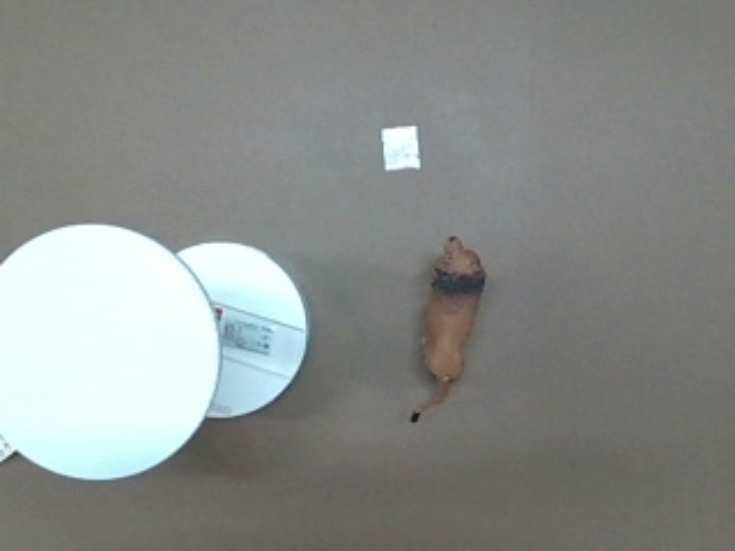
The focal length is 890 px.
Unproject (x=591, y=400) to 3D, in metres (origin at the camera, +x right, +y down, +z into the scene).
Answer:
(0.155, 0.087, 0.623)

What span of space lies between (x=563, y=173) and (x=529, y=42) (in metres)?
0.093

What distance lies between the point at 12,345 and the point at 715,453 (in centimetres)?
46.9

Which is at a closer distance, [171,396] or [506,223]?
[171,396]

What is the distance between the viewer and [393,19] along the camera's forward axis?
2.034 feet

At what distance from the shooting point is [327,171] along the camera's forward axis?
0.621 meters

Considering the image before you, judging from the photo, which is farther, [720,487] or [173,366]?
[720,487]

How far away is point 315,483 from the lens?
623 millimetres

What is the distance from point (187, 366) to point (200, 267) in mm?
195

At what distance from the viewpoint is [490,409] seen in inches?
24.53

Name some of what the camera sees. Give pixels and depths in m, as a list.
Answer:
- lion statue (453, 322): 0.568 m
- small white scrap (400, 145): 0.621 m

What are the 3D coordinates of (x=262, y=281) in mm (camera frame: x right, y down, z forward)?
(-69, 4, 586)

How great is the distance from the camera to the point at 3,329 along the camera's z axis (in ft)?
1.307

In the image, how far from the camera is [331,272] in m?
0.622

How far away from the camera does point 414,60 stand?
62.1 centimetres

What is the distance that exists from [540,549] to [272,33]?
40.6 centimetres

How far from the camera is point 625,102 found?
2.038ft
